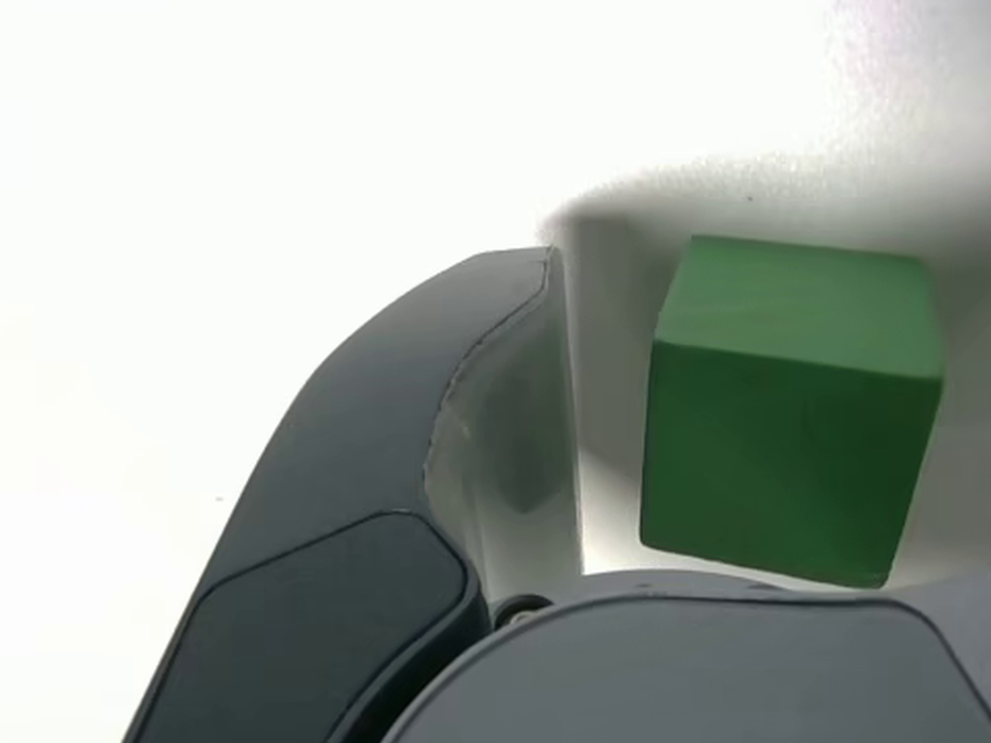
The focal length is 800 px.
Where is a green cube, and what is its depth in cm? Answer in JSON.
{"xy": [795, 388], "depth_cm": 10.8}
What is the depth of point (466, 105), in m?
0.147
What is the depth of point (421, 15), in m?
0.141
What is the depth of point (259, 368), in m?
0.196
